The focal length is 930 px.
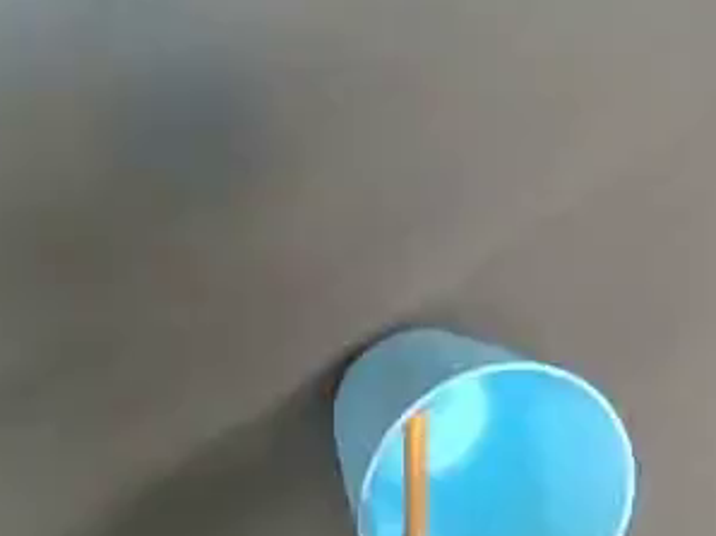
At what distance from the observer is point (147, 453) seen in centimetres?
29.1

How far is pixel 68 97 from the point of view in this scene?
26.1 centimetres

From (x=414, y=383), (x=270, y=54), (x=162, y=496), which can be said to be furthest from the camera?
(x=162, y=496)

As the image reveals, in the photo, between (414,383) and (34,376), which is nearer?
(414,383)

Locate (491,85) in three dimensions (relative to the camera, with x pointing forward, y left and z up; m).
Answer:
(0.292, -0.042, 0.056)

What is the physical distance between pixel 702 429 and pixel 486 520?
0.370ft

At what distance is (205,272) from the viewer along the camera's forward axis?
28.2 cm

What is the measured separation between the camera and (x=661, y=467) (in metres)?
0.350

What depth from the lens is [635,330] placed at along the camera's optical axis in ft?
1.084

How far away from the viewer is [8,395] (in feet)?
0.903

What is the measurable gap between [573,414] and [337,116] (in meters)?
0.112

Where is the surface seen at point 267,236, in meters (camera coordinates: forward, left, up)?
(0.285, 0.026, 0.009)

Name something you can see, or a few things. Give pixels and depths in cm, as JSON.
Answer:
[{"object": "blue IKEA cup", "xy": [491, 479], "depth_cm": 30.3}]

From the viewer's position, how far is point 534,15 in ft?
0.955

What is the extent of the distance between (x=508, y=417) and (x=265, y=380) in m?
0.080

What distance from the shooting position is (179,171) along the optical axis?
273mm

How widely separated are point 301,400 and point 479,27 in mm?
128

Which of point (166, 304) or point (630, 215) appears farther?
point (630, 215)
